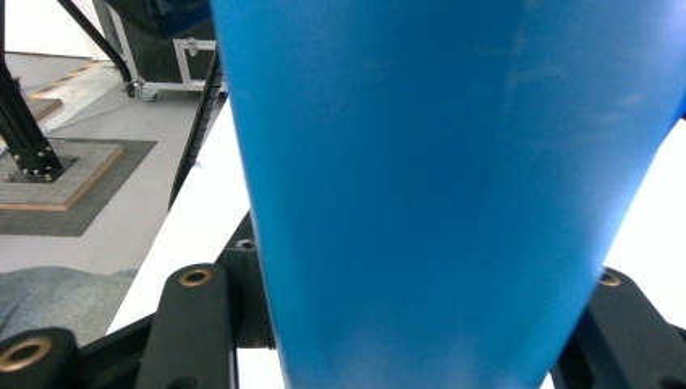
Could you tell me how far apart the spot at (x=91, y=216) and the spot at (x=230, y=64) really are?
147.8 cm.
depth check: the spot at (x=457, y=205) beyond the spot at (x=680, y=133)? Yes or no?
No.
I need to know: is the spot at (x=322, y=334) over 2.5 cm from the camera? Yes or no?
Yes.
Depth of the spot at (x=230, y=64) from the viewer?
4.2 cm.
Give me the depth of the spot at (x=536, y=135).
3.9 cm.
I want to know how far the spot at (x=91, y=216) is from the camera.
123.2 cm.
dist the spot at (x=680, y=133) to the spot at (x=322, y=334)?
50.7 cm.
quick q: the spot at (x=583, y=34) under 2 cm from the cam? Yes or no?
No.
